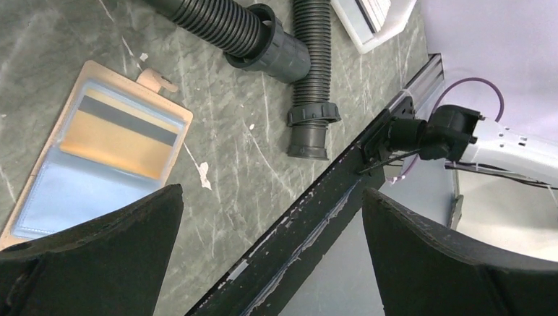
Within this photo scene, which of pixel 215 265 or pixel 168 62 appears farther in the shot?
pixel 215 265

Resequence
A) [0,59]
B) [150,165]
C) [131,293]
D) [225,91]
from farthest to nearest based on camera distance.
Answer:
[225,91]
[150,165]
[0,59]
[131,293]

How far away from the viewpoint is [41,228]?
0.246m

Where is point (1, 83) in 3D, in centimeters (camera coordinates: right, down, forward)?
(-19.7, -5.3, 22.2)

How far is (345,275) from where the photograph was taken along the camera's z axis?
57.0 cm

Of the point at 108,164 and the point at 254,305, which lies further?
the point at 254,305

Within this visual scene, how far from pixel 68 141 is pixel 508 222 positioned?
3.990 feet

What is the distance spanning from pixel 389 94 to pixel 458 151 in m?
0.174

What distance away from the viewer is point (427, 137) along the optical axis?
1.706 ft

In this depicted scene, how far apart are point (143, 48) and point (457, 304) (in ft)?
0.990

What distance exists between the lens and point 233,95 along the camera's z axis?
1.174ft

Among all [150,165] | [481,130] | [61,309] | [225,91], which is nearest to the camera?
[61,309]

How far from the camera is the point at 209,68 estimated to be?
0.332 metres

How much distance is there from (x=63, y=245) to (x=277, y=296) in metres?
0.413

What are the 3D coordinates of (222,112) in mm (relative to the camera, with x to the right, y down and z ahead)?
(-63, -51, 351)

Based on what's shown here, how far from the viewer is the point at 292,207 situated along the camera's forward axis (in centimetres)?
45.5

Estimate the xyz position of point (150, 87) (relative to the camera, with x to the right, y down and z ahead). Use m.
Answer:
(-0.120, -0.066, 0.292)

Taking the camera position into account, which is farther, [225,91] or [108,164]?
[225,91]

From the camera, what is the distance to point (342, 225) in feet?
1.764

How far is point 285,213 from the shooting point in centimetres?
45.0

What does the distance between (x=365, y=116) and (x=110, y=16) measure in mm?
418

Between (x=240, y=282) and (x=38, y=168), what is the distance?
25.8cm

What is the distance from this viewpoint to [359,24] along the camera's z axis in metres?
0.447
